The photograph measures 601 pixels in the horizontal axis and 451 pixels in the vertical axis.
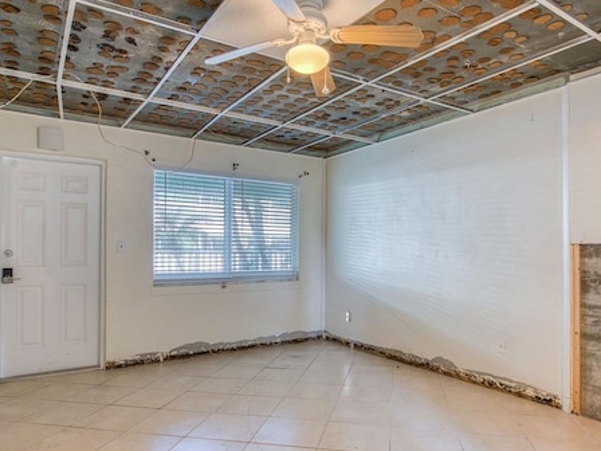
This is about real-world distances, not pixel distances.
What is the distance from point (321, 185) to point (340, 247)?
2.95ft

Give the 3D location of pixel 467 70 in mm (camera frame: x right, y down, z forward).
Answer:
(1211, -1117, 3139)

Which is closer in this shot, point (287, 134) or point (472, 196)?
point (472, 196)

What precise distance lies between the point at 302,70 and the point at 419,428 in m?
2.39

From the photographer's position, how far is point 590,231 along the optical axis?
9.96ft

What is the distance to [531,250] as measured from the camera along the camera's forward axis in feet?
11.1

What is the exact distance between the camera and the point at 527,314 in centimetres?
340

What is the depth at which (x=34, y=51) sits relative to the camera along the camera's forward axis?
117 inches

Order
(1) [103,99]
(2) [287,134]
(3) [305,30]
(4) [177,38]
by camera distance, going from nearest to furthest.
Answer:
(3) [305,30] → (4) [177,38] → (1) [103,99] → (2) [287,134]

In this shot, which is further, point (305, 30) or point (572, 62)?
point (572, 62)

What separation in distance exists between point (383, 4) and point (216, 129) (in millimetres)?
2783

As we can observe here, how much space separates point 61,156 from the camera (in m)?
4.25

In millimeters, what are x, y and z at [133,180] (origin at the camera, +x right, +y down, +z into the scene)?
(-1747, -464, 4605)

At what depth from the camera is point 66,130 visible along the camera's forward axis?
14.0ft

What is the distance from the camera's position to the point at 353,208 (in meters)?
5.36

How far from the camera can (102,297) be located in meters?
4.41

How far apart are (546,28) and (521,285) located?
191cm

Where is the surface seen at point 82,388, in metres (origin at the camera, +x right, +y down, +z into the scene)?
(-1.89, 1.42, 3.75)

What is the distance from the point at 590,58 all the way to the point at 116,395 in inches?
173

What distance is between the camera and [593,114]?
304 cm

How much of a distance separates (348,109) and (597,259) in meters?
2.36

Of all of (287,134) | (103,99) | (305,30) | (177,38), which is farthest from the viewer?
(287,134)

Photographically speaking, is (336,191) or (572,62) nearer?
(572,62)
